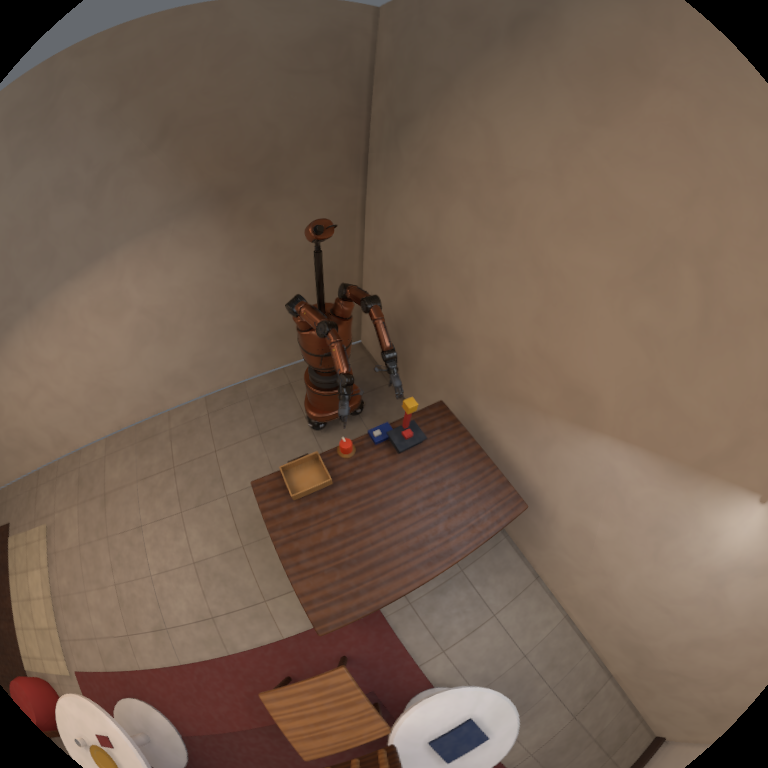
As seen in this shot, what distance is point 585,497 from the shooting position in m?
1.231

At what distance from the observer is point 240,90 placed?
104.4cm

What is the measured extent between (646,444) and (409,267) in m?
1.820

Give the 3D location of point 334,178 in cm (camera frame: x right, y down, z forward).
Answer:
(-38.7, -160.7, 188.8)

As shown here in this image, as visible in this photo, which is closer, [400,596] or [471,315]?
[400,596]

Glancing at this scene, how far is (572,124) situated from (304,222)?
6.497ft

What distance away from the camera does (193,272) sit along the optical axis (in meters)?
1.822

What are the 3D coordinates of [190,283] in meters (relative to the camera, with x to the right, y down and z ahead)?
(-1.516, -0.788, 1.864)

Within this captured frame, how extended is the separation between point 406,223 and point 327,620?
233.3 centimetres

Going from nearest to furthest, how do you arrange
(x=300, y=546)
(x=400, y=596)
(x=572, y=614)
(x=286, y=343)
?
(x=400, y=596)
(x=300, y=546)
(x=572, y=614)
(x=286, y=343)

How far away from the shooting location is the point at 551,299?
1123mm

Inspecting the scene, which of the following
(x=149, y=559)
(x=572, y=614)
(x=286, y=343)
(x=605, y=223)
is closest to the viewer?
(x=605, y=223)

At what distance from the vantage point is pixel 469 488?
1450mm

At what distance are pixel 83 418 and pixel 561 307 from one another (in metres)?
3.970

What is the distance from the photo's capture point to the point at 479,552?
6.158 ft

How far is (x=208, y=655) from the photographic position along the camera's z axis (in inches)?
45.07

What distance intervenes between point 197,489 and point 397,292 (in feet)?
7.656

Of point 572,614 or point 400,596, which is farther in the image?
point 572,614

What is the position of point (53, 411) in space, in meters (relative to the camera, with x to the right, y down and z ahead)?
(-3.280, 0.273, 1.559)

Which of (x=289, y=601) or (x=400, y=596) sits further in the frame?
(x=289, y=601)

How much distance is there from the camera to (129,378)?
2.003 meters

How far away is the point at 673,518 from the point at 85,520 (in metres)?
4.248

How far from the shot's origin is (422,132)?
4.253ft
